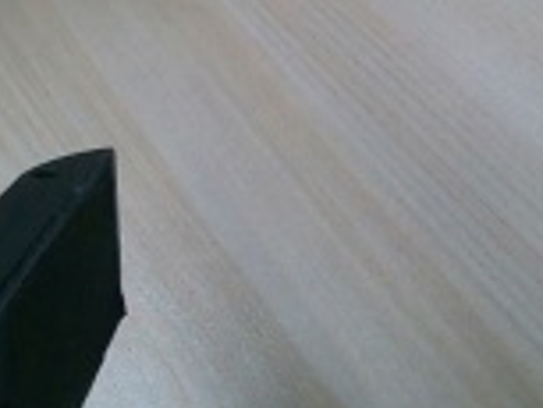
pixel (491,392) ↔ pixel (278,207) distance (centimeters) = 5
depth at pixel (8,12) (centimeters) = 20
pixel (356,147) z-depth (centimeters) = 15
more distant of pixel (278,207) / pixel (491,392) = pixel (278,207)
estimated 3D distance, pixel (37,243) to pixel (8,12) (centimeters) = 14
